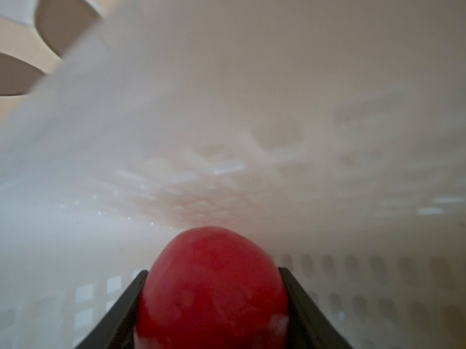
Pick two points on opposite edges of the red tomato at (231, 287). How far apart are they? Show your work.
Real span: about 5.1 cm
Opposite edges: (143, 287), (284, 287)
Span in pixels = 284 - 143 = 141 px
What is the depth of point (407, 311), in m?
0.080
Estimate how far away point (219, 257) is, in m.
0.071
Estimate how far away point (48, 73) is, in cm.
21.7
